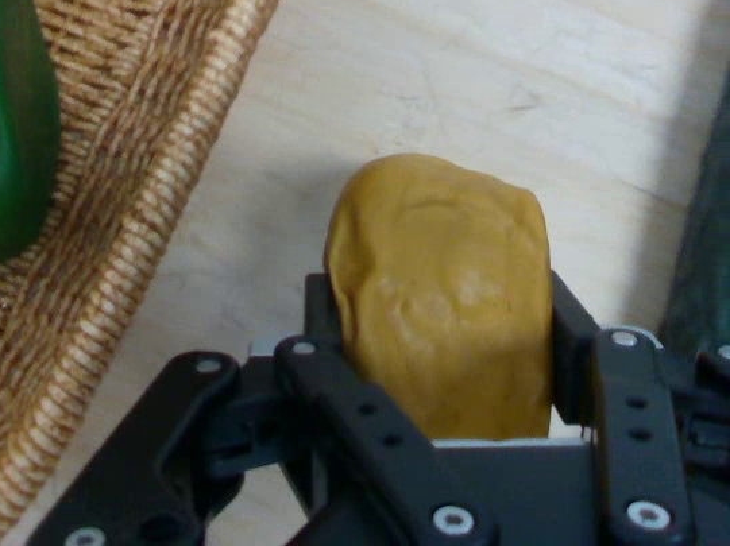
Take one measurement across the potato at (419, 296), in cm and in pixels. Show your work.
Physical span: about 4.3 cm
Opposite edges: (333, 296), (551, 296)
Apparent span = 551 - 333 = 218 px
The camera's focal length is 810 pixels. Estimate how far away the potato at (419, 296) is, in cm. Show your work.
Distance = focal length * physical span / apparent span = 810 * 4.3 / 218 = 16.0 cm
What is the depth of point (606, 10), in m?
0.262
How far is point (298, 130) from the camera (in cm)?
25.4
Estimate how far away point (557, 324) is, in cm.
16.2
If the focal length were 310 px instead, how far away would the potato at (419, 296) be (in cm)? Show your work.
Distance = focal length * physical span / apparent span = 310 * 4.3 / 218 = 6.1 cm
